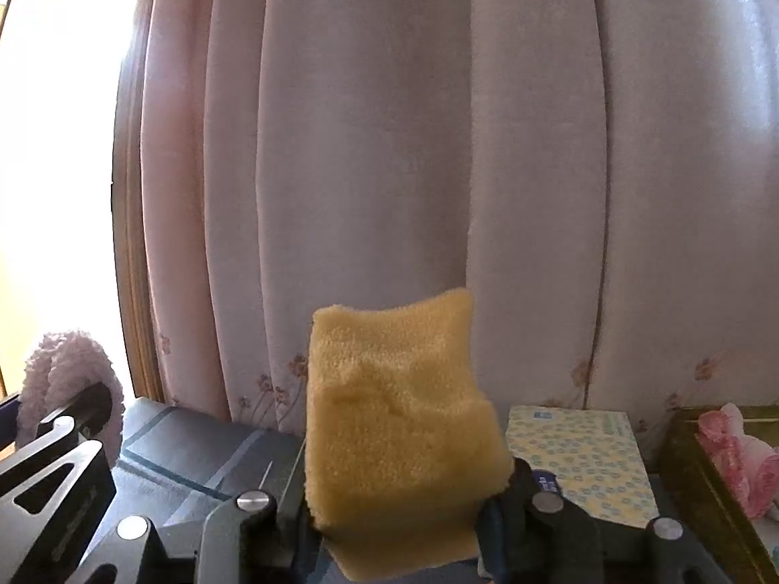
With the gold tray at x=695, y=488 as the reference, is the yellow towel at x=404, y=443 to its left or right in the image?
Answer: left
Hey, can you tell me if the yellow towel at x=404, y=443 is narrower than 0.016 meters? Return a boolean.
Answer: false
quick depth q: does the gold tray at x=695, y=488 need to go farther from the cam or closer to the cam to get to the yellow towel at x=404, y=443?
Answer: closer
